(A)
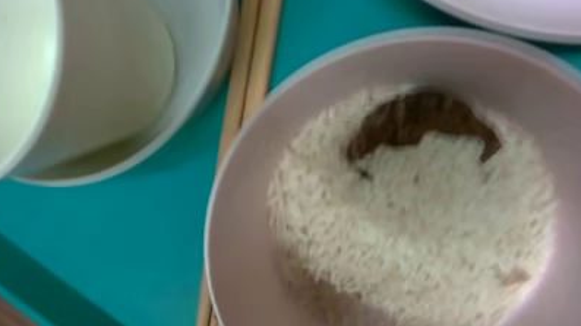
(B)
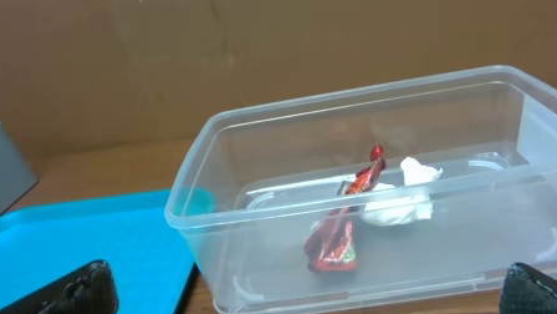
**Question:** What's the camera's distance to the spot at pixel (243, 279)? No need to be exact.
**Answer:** Around 305 mm

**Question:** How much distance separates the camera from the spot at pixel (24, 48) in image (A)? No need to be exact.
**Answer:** Around 98 mm

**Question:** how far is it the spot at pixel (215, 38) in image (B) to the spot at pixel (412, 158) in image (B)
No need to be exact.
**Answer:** Around 337 mm

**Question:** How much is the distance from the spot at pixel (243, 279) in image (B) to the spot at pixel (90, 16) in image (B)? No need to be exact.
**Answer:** Around 478 mm

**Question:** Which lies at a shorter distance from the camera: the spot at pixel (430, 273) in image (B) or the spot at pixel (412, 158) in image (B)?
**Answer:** The spot at pixel (430, 273) in image (B)

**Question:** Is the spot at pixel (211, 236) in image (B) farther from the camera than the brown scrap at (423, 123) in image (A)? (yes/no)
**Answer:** Yes

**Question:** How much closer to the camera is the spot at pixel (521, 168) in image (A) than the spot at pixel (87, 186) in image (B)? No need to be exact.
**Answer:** 443 mm

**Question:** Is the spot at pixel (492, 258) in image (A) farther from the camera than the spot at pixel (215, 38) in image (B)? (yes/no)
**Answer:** No

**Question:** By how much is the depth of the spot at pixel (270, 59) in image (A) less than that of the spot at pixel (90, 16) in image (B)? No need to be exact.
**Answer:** 418 mm

